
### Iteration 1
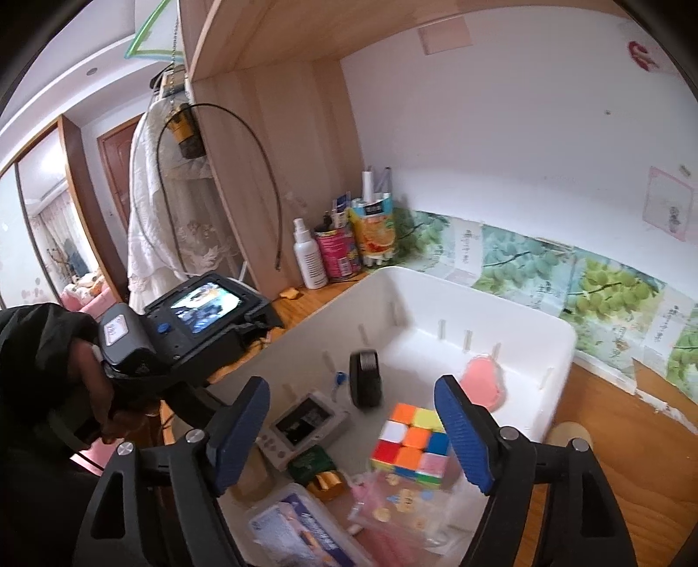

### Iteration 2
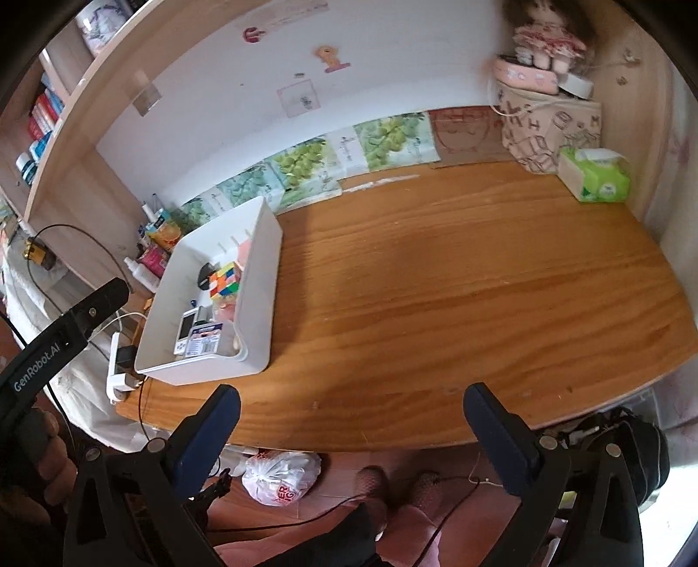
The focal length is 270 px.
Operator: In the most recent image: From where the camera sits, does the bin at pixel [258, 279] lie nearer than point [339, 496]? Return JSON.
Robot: {"value": true}
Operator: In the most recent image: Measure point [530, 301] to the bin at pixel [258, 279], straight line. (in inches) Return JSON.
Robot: {"value_in": 14.5}
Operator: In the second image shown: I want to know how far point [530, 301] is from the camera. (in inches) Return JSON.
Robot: {"value_in": 11.0}
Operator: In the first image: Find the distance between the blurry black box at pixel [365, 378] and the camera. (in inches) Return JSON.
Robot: {"value_in": 10.3}
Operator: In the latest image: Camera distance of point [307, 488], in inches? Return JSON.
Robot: {"value_in": 32.3}
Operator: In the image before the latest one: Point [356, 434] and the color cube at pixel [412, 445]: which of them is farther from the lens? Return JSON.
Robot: {"value": "point [356, 434]"}
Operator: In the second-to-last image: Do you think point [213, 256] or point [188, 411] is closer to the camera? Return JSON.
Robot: {"value": "point [188, 411]"}
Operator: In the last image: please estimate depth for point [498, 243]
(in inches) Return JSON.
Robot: {"value_in": 13.3}
